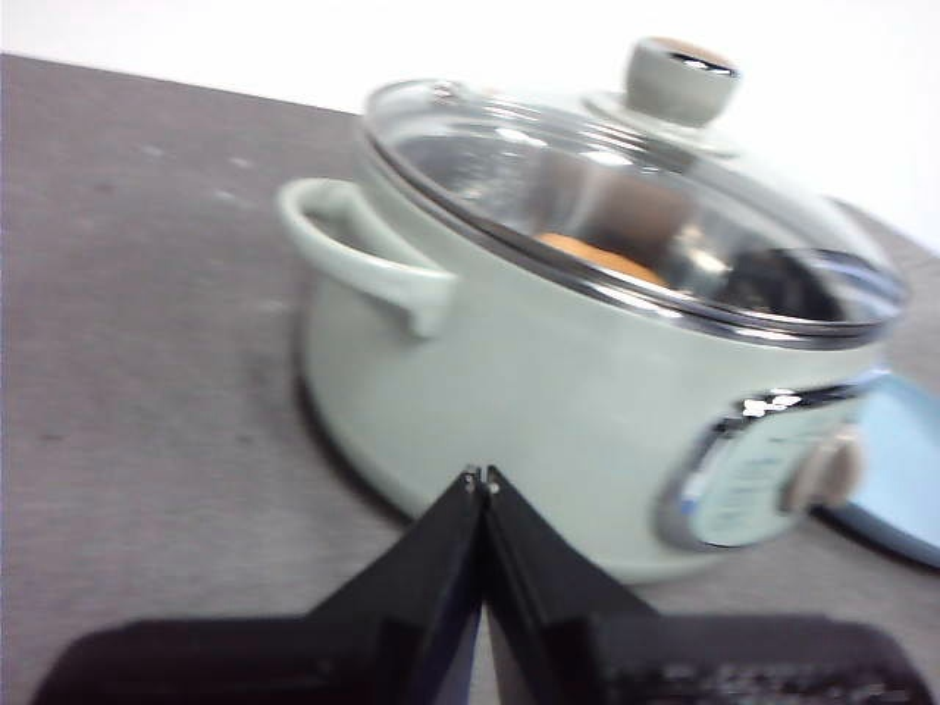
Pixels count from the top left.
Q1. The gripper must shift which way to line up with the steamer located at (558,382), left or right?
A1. Going by the photo, right.

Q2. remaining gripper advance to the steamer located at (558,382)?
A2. Roughly 8.3 centimeters ahead of the tips.

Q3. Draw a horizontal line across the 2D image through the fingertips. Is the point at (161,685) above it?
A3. No.

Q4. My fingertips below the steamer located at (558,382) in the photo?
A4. Yes.

